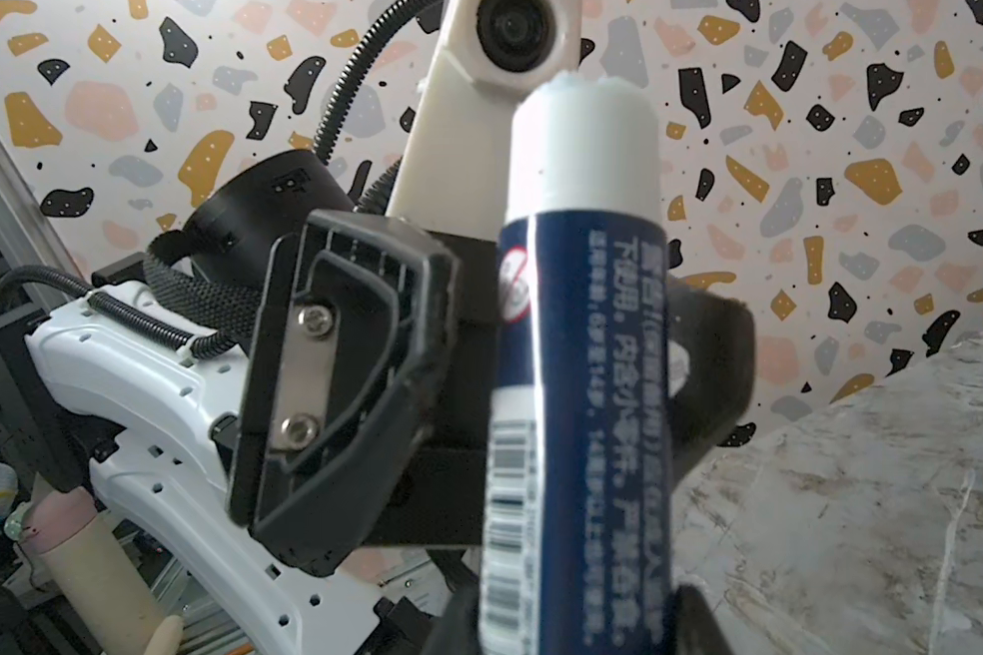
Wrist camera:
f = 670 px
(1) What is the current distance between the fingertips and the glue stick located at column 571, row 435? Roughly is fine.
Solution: roughly 4 centimeters
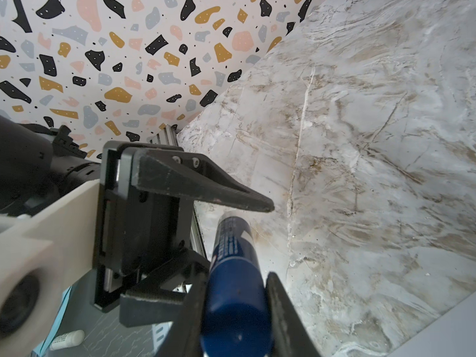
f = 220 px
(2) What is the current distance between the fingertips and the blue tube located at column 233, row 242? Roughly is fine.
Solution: roughly 2 centimeters
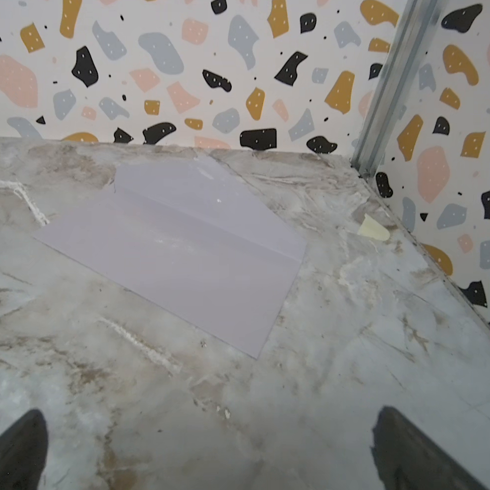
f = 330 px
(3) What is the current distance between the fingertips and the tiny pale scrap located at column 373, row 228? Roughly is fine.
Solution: roughly 32 centimeters
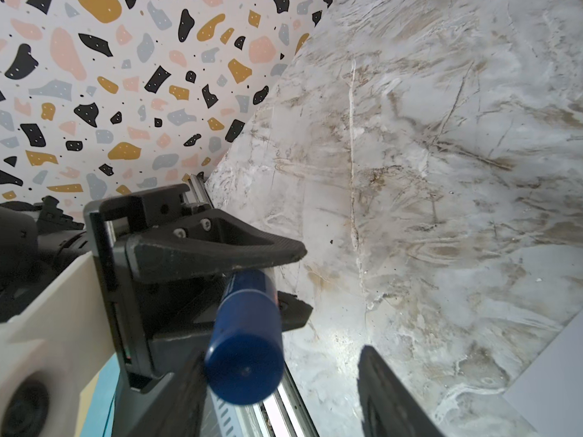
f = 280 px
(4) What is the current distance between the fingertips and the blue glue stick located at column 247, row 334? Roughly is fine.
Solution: roughly 2 centimeters
